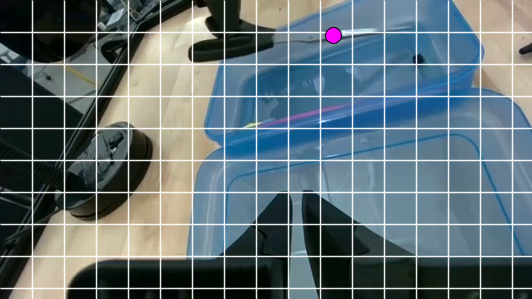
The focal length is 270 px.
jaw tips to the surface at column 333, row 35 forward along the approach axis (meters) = 0.205
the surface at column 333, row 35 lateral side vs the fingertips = right
